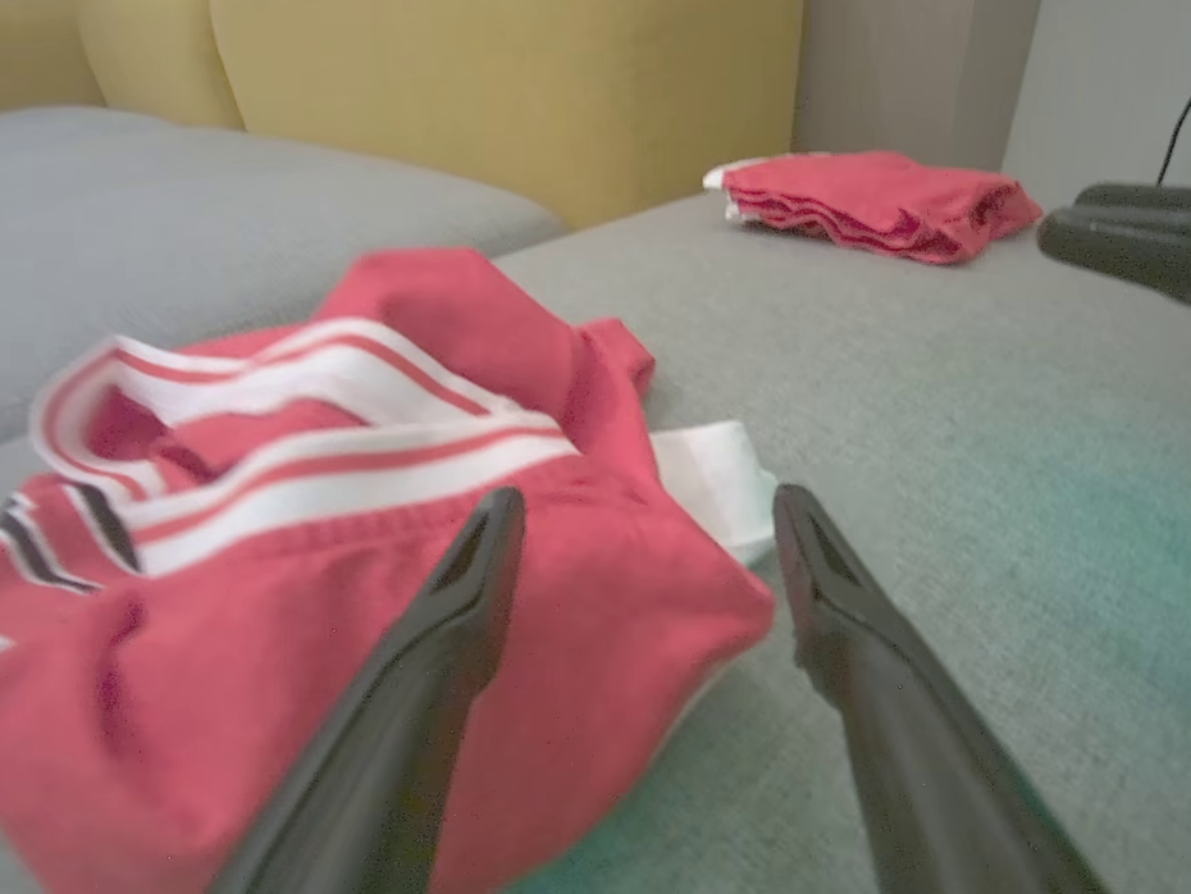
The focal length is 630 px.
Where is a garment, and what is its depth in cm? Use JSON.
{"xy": [889, 206], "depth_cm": 36.1}
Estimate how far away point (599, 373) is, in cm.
14.9
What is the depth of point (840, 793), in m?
0.13
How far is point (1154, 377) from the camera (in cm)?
25.8
